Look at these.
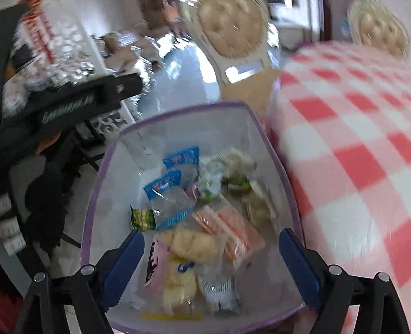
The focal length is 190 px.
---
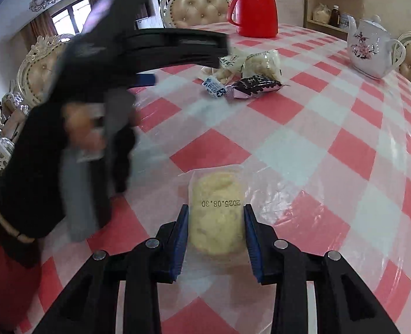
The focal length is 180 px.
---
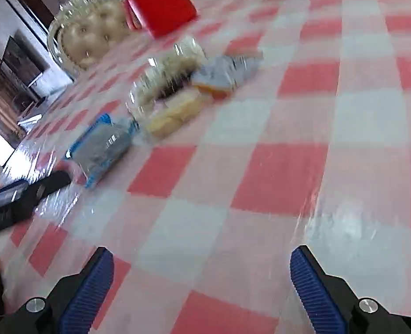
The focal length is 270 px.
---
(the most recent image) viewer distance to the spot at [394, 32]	208 millimetres
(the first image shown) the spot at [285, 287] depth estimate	198 millimetres
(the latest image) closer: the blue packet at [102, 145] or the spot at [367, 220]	The spot at [367, 220]
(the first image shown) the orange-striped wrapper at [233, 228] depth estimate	242 millimetres
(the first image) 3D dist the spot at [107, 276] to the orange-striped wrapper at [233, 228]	198 millimetres
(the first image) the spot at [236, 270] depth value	219 millimetres
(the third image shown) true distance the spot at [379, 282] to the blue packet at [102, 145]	264 millimetres
